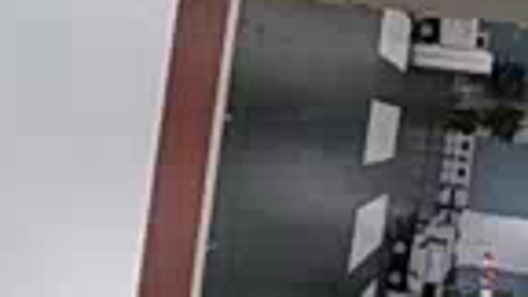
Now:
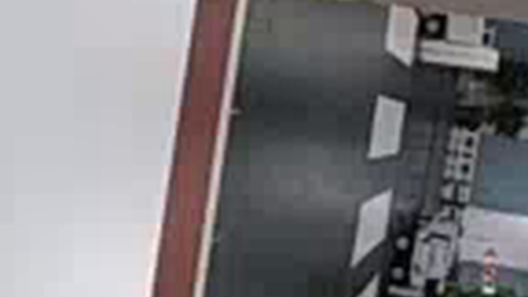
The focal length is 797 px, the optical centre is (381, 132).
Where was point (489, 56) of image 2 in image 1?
[483, 59]
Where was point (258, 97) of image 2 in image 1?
[251, 102]
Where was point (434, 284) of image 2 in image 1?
[432, 288]
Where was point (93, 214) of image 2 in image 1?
[75, 213]
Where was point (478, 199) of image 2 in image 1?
[475, 203]
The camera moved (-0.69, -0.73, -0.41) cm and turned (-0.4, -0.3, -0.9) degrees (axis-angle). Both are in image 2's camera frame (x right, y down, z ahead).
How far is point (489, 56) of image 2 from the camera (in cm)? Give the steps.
In image 1: (483, 59)
Lens distortion: small
Corrected for the turn = (483, 59) rotated by (0.4, 0.3, 0.9) degrees = (488, 55)
Parallax in x = 488 − 489 = -1 px, too small to triangulate
Depth by eye ≈ 897.3 cm
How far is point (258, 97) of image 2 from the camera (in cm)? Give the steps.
In image 1: (251, 102)
Lens distortion: small
Corrected for the turn = (251, 102) rotated by (0.4, 0.3, 0.9) degrees = (256, 94)
Parallax in y = 94 − 97 = -3 px, too small to triangulate
Depth by eye ≈ 355.5 cm
